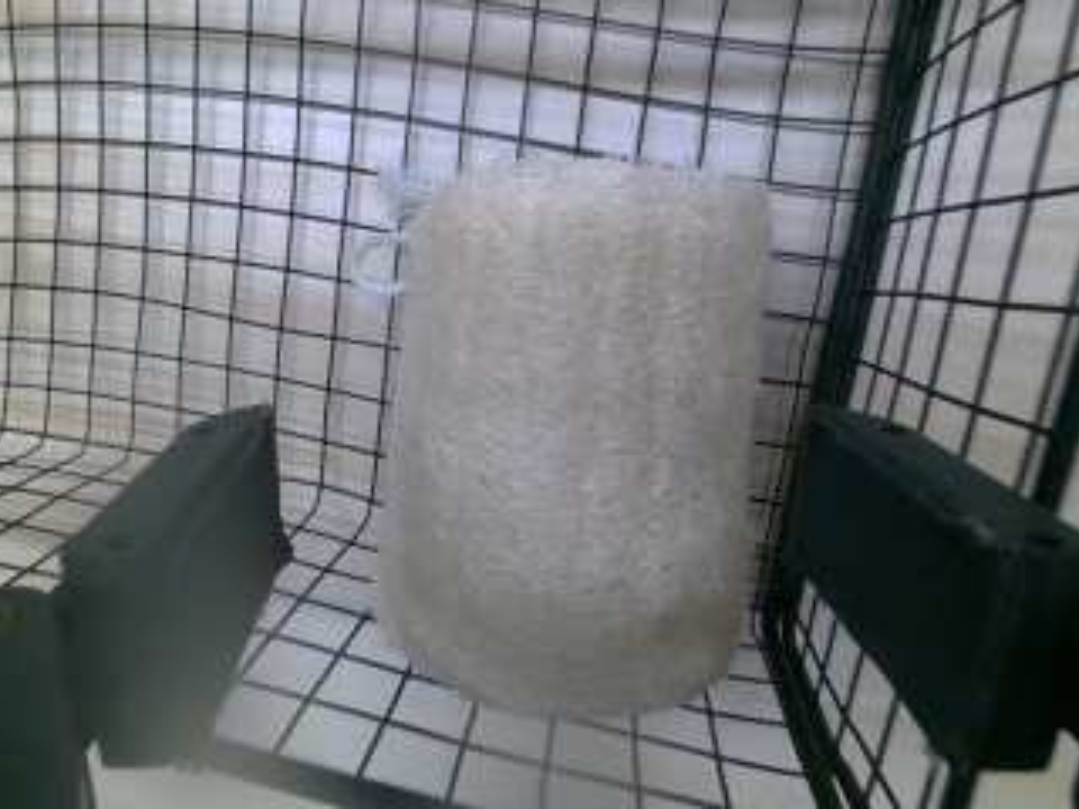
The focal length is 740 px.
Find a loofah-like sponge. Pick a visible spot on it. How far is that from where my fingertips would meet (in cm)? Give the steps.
Where the fingertips would meet: pixel (528, 446), depth: about 11.2 cm
Loofah-like sponge: pixel (564, 561), depth: about 10.2 cm
Ahead = object depth - fingertip depth = 10.2 - 11.2 = -1.0 cm
Right of the fingertips: about 0.4 cm
Down from the fingertips: about 1.5 cm
Straight-line distance = sqrt(ahead^2 + right^2 + down^2) = sqrt((-1.0)^2 + 0.4^2 + 1.5^2) = 1.8 cm
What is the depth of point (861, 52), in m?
0.14
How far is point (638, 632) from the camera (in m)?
0.10
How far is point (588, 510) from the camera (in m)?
0.10
